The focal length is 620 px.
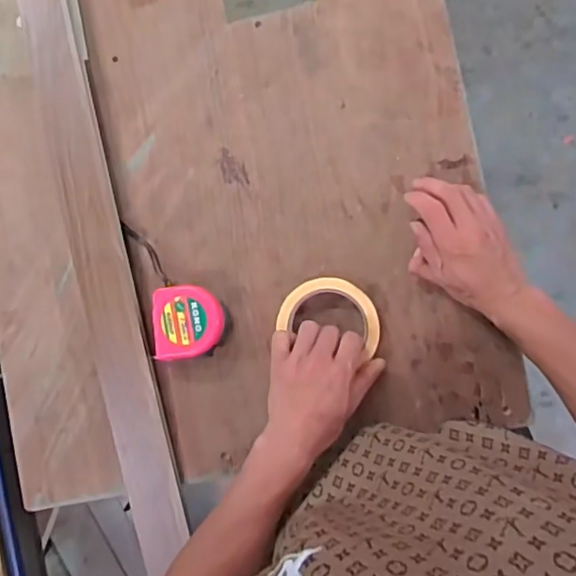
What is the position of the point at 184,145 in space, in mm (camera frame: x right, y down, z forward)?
(-112, -155, 669)

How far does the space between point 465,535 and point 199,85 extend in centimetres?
52.0

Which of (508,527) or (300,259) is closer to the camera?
(508,527)

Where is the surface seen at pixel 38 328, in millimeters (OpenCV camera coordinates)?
(-270, 43, 666)

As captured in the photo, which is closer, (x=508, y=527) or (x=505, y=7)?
(x=508, y=527)

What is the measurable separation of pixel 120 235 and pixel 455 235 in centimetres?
34.2

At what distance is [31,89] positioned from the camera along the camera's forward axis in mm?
654

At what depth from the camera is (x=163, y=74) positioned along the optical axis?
2.214 ft

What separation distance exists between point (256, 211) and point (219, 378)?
7.18 inches

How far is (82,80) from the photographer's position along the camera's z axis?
654 mm

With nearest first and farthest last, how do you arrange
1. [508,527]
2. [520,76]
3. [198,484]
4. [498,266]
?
[508,527] < [498,266] < [198,484] < [520,76]

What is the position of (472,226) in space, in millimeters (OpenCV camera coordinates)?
(172, -57, 575)

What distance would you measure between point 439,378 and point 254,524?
23.6 cm

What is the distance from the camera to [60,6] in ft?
2.147

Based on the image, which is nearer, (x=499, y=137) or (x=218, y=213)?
(x=218, y=213)

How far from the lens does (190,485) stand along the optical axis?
2.124ft

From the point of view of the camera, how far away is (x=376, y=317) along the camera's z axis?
0.623m

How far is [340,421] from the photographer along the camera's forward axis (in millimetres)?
565

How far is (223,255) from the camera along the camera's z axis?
25.94 inches

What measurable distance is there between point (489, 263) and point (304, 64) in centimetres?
28.2

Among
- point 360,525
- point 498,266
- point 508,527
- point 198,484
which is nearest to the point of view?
point 508,527

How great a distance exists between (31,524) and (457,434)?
2.656 ft

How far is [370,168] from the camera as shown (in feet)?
2.113
